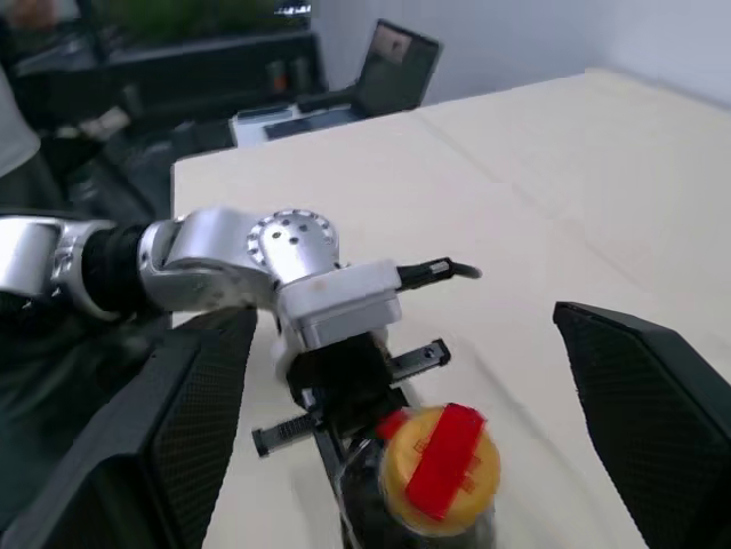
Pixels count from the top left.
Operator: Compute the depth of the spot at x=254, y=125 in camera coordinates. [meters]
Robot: Approx. 1.054 m.
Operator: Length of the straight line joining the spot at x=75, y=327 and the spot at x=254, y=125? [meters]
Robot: Approx. 0.853 m.
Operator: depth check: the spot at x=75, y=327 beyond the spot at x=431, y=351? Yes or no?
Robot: Yes.
